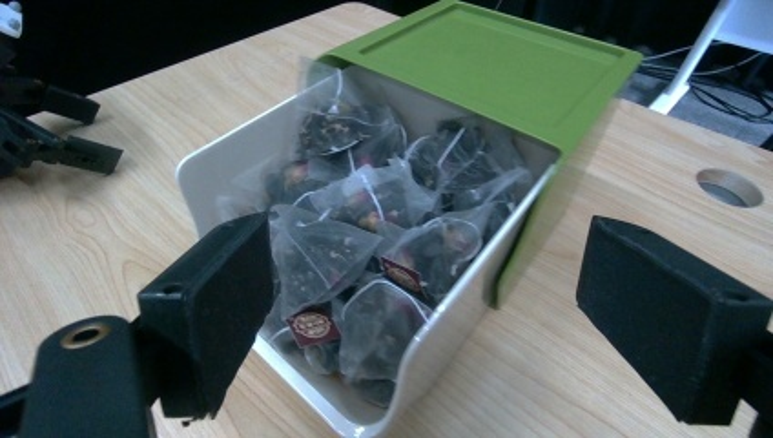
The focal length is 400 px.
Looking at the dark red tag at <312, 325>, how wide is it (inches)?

About 0.7 in across.

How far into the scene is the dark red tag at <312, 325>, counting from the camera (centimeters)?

About 17.3 cm from the camera.

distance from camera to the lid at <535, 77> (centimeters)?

The depth is 21.1 cm.

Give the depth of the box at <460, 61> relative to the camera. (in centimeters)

The box at <460, 61> sits about 22.3 cm away.

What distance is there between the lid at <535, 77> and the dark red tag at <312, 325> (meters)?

I'd say 0.170 m.

